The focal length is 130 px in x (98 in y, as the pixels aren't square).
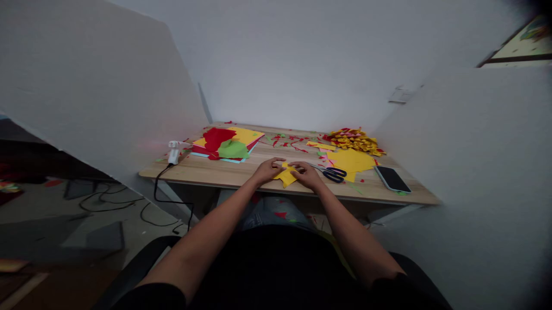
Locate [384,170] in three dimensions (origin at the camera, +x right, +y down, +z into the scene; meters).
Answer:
(0.452, 0.093, 0.563)

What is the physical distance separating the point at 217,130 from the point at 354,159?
0.638 meters

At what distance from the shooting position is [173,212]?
627 mm

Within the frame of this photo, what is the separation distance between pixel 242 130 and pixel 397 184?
0.762 metres

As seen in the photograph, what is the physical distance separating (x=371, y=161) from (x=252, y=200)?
0.572 meters

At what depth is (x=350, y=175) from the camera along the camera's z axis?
1.709 ft

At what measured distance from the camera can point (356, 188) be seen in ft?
1.494

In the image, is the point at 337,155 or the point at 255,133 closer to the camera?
the point at 337,155

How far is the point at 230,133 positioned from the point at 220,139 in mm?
57

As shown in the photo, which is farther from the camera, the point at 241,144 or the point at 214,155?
the point at 241,144

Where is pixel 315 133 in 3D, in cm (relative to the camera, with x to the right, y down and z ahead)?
(25.8, -17.1, 87.1)

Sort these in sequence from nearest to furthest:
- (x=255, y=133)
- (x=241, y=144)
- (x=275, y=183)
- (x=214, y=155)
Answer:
(x=275, y=183)
(x=214, y=155)
(x=241, y=144)
(x=255, y=133)

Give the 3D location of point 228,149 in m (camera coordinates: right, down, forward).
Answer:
(-0.200, -0.023, 0.570)

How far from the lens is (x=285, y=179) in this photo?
44.8 centimetres

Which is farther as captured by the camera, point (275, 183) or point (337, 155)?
point (337, 155)

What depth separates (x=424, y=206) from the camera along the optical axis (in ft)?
1.607

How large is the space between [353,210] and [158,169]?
0.921 metres

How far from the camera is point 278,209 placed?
43.8 cm

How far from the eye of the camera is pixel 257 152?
595mm

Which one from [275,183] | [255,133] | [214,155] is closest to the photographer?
[275,183]

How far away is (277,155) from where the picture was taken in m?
0.591

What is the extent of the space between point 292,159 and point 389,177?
385 mm

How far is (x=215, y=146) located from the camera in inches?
21.73
